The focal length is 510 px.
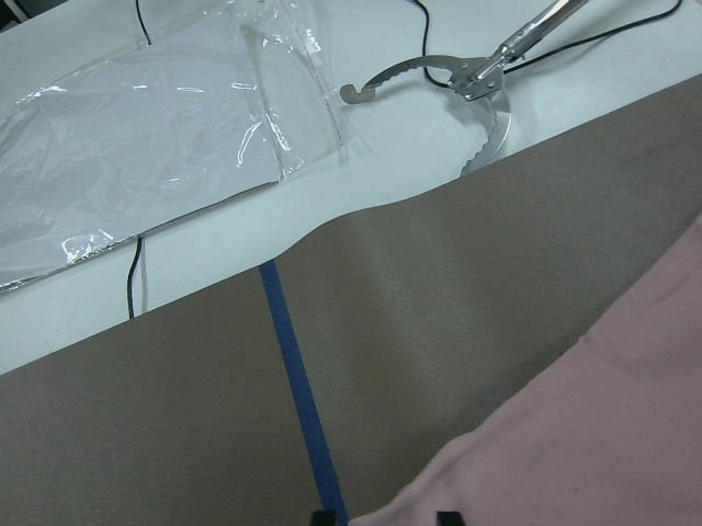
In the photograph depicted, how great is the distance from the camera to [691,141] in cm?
26.7

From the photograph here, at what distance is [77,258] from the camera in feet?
1.60

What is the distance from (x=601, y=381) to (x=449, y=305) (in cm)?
7.6

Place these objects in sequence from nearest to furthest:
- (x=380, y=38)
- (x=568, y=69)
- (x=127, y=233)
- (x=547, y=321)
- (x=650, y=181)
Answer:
1. (x=547, y=321)
2. (x=650, y=181)
3. (x=568, y=69)
4. (x=127, y=233)
5. (x=380, y=38)

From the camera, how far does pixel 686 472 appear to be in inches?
7.81

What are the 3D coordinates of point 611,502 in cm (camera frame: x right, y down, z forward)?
(10.2, 9.3, 20.0)

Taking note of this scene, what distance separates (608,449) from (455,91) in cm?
33.0

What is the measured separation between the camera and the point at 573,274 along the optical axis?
24.9 centimetres

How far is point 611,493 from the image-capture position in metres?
0.20

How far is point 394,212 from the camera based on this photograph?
292 millimetres

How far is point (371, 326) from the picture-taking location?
26.2 centimetres

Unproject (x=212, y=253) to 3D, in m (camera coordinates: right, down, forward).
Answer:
(-0.123, -0.011, 0.450)

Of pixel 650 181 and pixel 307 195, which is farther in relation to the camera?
pixel 307 195

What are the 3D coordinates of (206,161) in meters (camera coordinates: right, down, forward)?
(-0.144, -0.104, 0.507)

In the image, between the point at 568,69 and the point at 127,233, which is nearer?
the point at 568,69

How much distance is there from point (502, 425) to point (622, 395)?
0.171ft

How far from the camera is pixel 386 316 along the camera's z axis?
0.863 ft

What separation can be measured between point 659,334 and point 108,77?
25.08 inches

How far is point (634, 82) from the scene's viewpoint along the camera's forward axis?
1.396ft

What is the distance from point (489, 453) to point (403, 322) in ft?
0.24

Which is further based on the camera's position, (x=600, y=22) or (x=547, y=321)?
(x=600, y=22)

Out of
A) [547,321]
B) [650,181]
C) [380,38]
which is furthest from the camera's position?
[380,38]

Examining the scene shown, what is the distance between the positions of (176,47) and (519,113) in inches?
16.32
